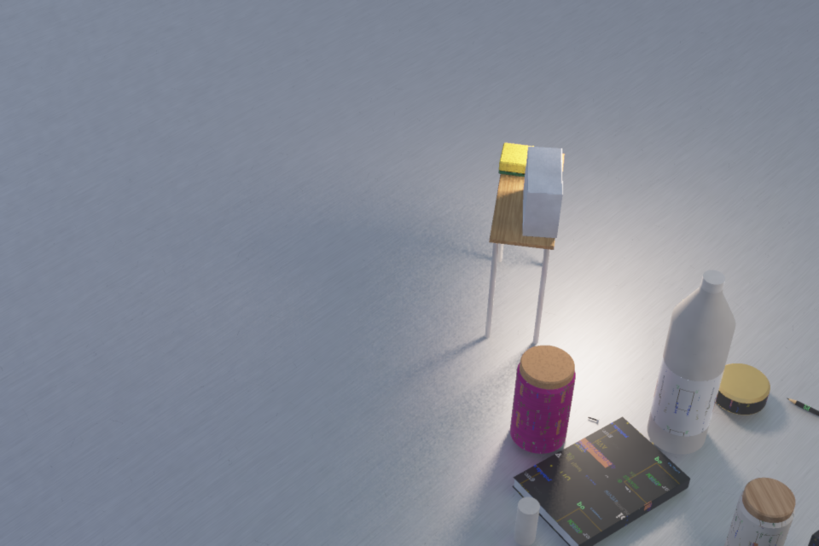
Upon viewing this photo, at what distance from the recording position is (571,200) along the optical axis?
91.83 inches

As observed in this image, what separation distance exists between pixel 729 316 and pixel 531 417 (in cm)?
31.5

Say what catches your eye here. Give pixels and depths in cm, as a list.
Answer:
- can (743, 389): 192.9 cm
- cylinder (526, 521): 170.5 cm

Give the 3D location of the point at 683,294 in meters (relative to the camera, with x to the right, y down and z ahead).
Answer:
(0.466, 0.037, 2.143)

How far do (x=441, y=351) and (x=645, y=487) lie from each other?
0.406 meters

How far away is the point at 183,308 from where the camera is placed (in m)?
2.085

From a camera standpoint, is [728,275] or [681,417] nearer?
[681,417]

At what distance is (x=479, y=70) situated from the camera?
266.6cm

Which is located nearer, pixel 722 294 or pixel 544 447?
pixel 722 294

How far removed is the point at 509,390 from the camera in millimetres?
1963

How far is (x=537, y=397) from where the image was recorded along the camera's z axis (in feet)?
5.853

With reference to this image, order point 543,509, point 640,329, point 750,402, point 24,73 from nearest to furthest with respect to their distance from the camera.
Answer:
point 543,509
point 750,402
point 640,329
point 24,73

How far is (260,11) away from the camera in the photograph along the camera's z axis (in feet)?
9.283

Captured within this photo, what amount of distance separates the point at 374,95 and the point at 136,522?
1.136 metres

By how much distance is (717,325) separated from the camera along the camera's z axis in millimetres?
1716

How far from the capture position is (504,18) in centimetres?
283.5

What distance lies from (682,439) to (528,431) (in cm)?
22.9

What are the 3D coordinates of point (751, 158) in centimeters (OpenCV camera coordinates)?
(66.3, -22.3, 245.0)
